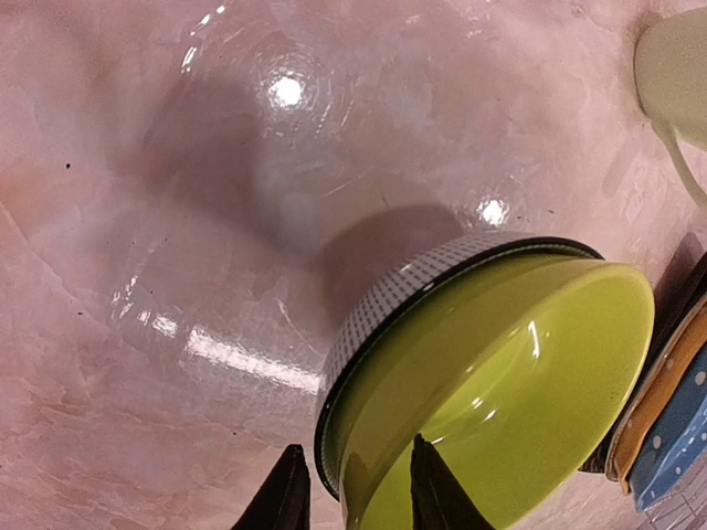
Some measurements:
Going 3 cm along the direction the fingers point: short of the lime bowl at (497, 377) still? Yes.
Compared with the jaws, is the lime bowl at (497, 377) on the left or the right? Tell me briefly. Easy: right.
